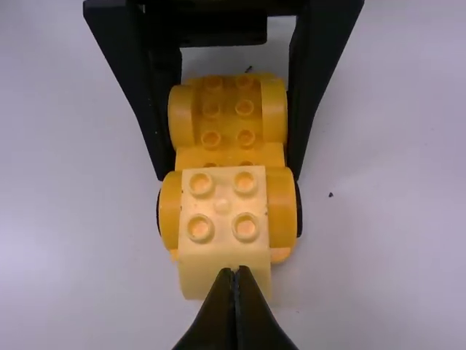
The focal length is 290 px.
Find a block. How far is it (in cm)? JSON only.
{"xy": [223, 220], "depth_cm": 10.0}
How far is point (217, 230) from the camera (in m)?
0.099
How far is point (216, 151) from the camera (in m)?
0.133
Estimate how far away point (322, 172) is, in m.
0.148
